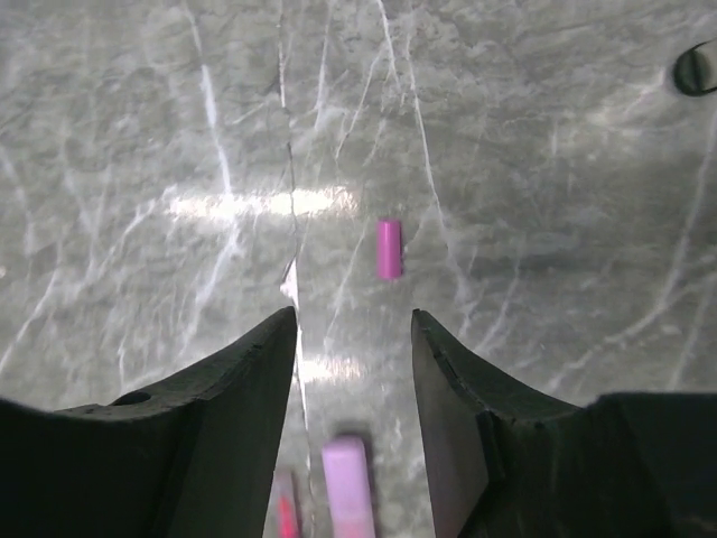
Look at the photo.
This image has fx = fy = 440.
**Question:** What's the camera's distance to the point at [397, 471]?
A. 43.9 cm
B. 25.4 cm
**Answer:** B

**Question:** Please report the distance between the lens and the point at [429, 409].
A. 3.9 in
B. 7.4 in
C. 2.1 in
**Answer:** A

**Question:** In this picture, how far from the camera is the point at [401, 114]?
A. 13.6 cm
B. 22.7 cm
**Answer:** B

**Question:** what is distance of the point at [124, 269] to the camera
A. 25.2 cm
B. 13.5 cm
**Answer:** A

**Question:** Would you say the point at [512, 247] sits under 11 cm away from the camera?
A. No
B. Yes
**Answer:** A

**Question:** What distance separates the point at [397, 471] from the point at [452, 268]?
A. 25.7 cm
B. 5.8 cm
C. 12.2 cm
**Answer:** C

